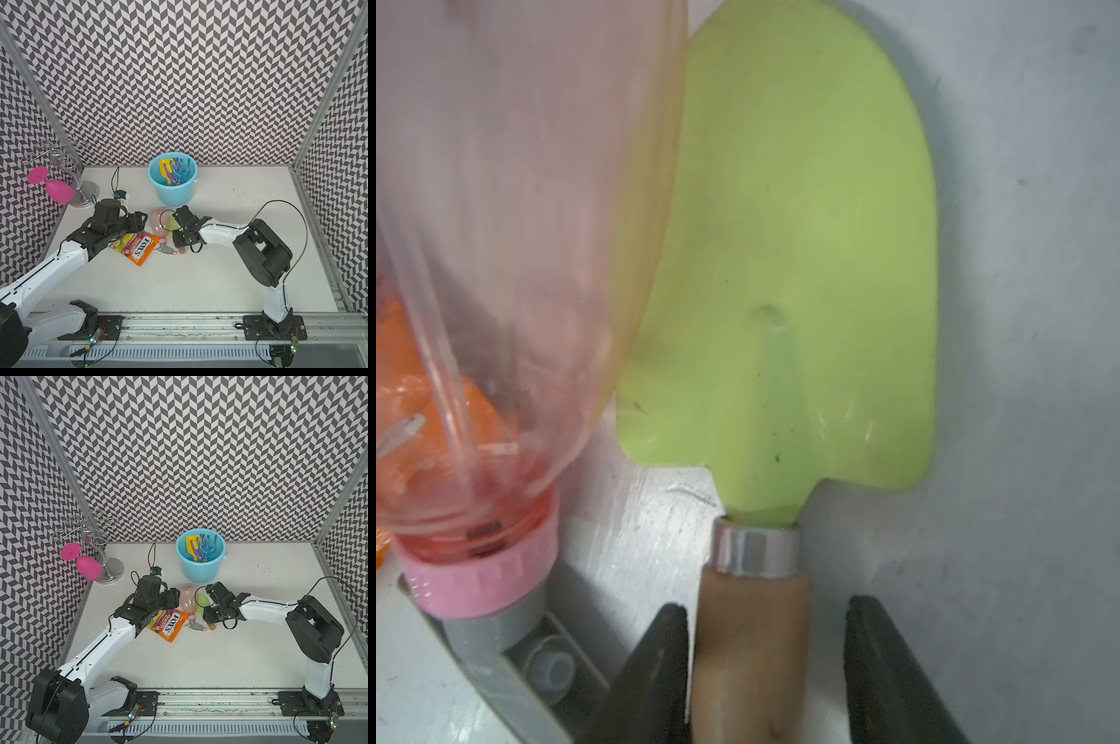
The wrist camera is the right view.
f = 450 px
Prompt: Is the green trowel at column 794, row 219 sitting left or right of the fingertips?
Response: right

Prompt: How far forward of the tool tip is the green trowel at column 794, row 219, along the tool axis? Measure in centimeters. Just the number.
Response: 3.1

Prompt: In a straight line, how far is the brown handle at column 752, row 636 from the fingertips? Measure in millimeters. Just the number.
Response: 10

